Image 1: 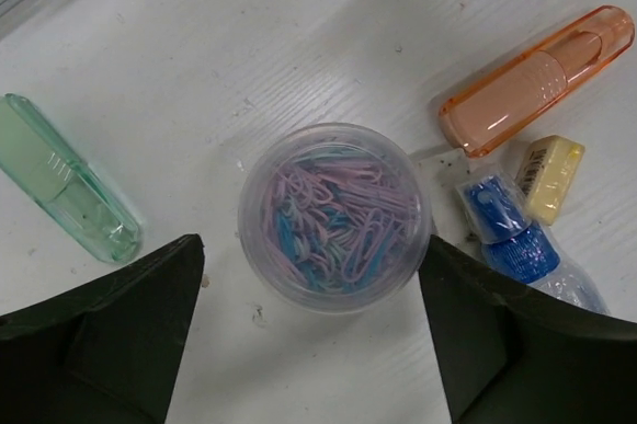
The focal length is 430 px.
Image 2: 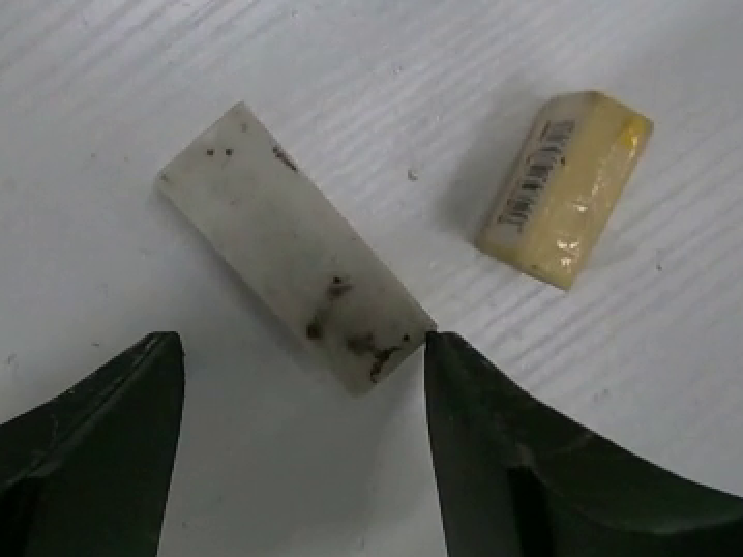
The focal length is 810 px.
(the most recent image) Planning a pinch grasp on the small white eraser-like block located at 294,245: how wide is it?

0.02 m

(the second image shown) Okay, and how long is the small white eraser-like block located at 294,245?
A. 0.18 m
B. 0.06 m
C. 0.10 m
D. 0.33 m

B. 0.06 m

